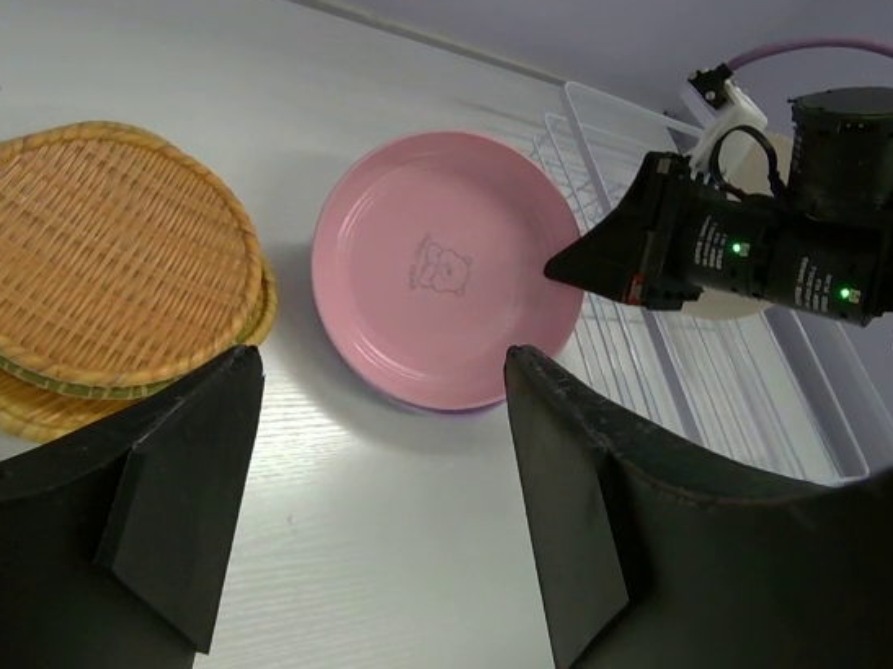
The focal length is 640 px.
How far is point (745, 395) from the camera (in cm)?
70.9
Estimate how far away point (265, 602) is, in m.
0.355
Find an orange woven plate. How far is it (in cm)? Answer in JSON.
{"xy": [98, 260], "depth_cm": 38.3}
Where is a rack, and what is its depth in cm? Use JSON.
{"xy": [745, 387], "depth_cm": 71.7}
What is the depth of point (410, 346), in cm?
44.5
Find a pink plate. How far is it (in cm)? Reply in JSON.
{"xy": [439, 229], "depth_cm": 46.8}
